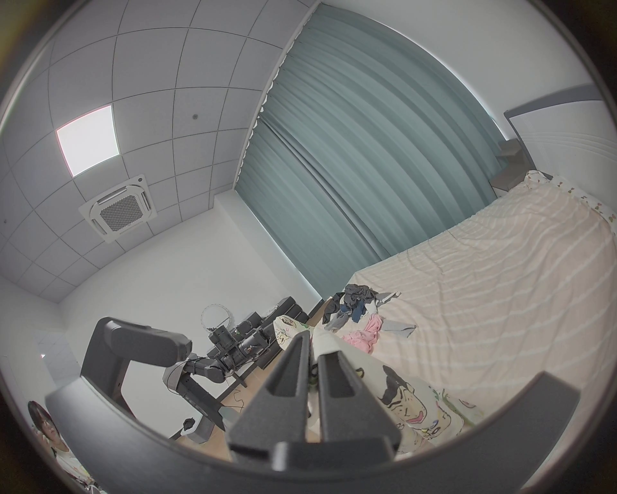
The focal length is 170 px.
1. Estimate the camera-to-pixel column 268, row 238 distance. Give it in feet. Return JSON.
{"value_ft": 10.2}
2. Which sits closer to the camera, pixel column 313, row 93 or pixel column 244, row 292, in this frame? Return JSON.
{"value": "pixel column 313, row 93"}
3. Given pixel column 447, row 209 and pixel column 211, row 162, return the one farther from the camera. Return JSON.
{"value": "pixel column 211, row 162"}
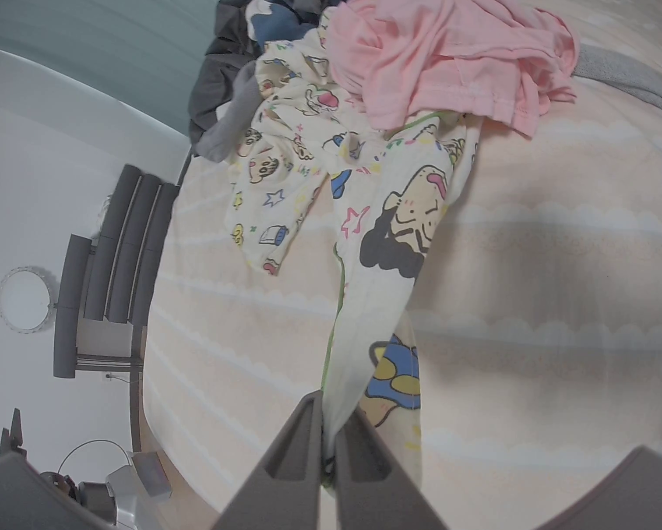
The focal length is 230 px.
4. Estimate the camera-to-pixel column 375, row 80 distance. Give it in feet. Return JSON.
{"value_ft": 0.4}
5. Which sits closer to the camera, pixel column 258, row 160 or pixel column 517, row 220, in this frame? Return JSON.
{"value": "pixel column 517, row 220"}
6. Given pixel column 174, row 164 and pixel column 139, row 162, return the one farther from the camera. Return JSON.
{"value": "pixel column 174, row 164"}
